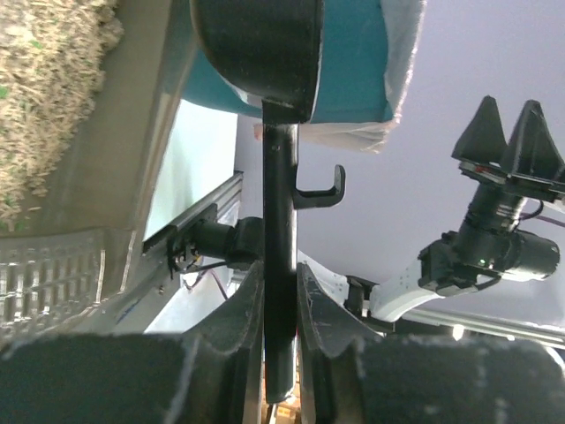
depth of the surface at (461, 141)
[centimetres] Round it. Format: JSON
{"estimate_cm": 45}
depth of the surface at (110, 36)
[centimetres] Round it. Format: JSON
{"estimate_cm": 28}
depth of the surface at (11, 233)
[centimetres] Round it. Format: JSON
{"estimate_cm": 26}
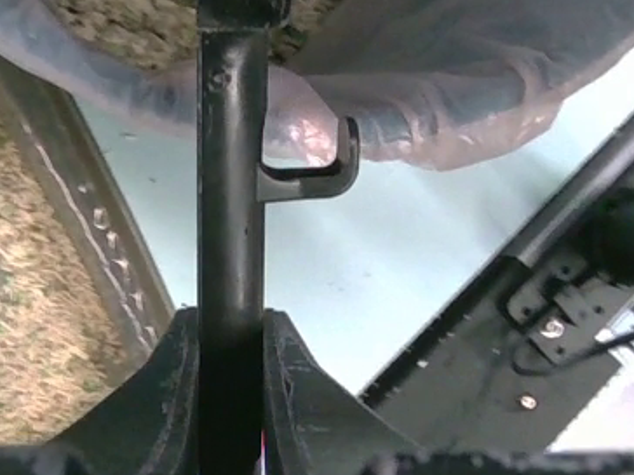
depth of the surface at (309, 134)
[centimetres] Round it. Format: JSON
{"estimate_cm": 15}
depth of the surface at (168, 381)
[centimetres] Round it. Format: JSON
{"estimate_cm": 10}
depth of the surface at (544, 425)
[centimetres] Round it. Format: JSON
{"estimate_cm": 50}
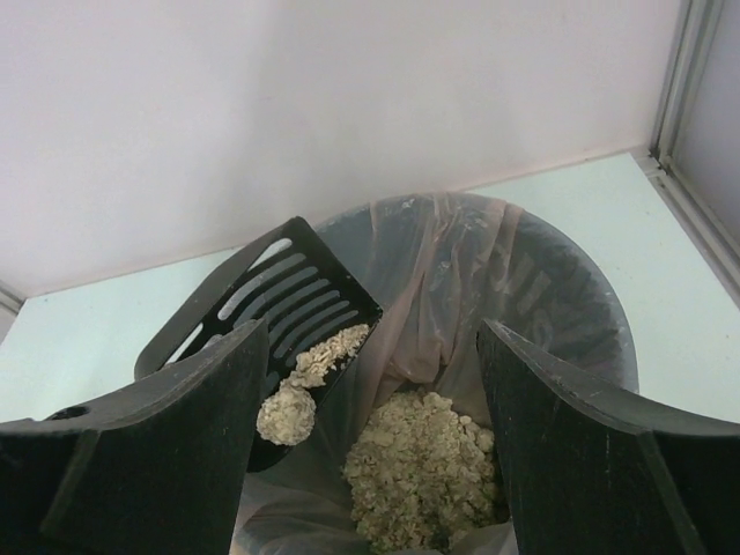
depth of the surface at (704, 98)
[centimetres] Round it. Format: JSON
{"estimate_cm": 58}
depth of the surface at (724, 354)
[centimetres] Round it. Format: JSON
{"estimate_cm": 45}
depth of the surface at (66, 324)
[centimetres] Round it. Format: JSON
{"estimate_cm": 78}
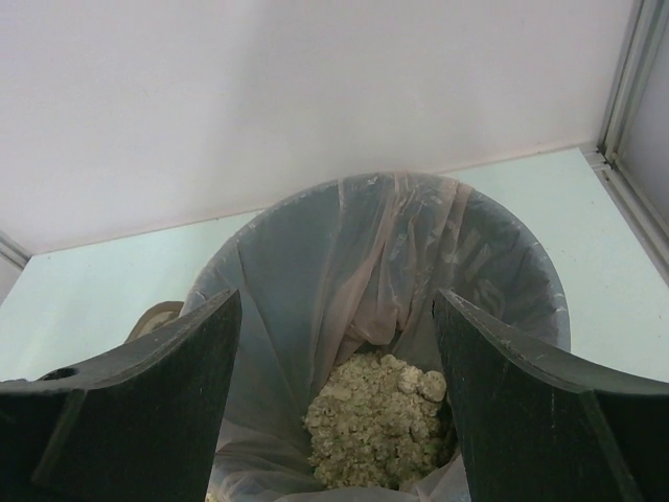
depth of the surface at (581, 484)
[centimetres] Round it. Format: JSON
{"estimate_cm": 6}
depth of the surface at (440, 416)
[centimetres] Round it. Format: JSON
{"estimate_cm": 42}
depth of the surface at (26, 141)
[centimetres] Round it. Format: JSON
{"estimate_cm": 67}
